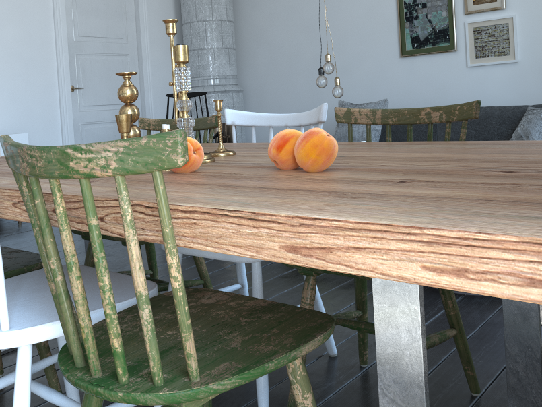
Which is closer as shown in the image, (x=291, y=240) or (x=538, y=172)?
(x=291, y=240)

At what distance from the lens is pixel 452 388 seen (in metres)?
1.82

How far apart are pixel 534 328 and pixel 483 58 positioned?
421 centimetres

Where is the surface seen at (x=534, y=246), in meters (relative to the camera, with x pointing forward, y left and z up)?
(0.55, -0.24, -0.04)

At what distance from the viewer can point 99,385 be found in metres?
0.94

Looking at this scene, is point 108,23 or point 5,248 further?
point 108,23

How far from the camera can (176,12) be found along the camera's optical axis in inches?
266

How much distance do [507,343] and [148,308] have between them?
0.96m

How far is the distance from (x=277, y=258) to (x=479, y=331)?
1668 mm

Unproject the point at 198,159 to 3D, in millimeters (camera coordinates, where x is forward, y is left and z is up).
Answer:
(1290, 159, 96)

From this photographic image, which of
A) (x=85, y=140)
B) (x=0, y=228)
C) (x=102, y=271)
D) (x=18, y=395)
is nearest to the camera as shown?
(x=102, y=271)

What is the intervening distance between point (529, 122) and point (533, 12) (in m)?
1.12

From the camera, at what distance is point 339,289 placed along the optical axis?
2748 millimetres

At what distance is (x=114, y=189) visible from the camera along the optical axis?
1069 mm

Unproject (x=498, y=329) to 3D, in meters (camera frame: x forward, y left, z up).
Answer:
(2.21, -0.81, -0.44)

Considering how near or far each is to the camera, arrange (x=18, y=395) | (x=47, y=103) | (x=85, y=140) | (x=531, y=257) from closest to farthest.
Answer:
(x=531, y=257)
(x=18, y=395)
(x=47, y=103)
(x=85, y=140)

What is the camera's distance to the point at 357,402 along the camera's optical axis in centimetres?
177

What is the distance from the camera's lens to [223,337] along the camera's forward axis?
110 cm

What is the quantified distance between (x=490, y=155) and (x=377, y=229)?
724 mm

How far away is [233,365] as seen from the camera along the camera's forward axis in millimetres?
986

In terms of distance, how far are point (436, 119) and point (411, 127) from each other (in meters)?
0.09

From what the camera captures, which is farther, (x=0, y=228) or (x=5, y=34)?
(x=5, y=34)

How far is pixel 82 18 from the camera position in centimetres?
586
